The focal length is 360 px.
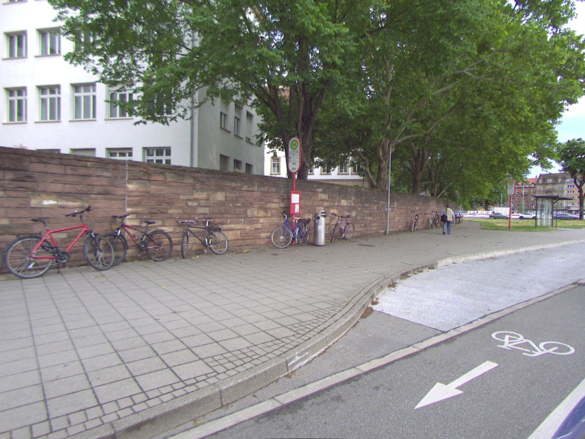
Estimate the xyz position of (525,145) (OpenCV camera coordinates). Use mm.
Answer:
(16182, -4914, 24554)

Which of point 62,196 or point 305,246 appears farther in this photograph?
point 305,246

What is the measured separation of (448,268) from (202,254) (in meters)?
6.59

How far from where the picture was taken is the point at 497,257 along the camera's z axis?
472 inches

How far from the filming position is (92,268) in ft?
24.5

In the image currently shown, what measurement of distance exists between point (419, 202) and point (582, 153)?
40.2m

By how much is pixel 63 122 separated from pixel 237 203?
15.7 metres

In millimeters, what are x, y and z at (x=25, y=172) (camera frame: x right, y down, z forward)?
(-5009, -850, 7009)

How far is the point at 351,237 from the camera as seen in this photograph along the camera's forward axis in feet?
50.6

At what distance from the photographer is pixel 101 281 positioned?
21.0ft

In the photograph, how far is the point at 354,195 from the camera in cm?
1581

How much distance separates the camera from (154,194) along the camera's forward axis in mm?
8929

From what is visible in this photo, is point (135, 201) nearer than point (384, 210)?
Yes

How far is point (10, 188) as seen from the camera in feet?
22.6

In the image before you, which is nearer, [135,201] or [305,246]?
[135,201]

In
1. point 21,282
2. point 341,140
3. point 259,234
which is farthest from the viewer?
point 341,140

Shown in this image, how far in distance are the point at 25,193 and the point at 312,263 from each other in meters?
6.05

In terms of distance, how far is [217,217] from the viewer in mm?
10306

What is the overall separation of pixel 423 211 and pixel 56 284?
2151 cm

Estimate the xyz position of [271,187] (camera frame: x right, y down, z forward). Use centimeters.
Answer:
(-69, -99, 1182)

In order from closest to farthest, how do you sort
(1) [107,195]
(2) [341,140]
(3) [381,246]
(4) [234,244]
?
1. (1) [107,195]
2. (4) [234,244]
3. (3) [381,246]
4. (2) [341,140]

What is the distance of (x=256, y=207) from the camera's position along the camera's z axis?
11376 millimetres

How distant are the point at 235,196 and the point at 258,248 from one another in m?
1.70
